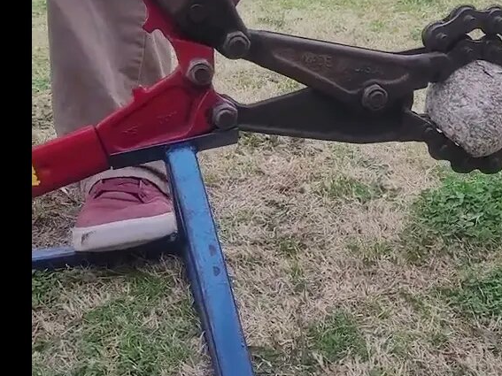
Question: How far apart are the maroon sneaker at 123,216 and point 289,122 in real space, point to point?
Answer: About 313mm

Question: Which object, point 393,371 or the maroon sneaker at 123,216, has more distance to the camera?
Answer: The maroon sneaker at 123,216

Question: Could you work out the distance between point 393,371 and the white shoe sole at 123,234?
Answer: About 377mm

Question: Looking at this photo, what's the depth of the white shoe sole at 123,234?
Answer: About 1273mm

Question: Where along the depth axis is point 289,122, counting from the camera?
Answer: About 1089mm

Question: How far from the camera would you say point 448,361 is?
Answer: About 1129mm

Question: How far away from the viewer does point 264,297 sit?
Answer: About 1238mm

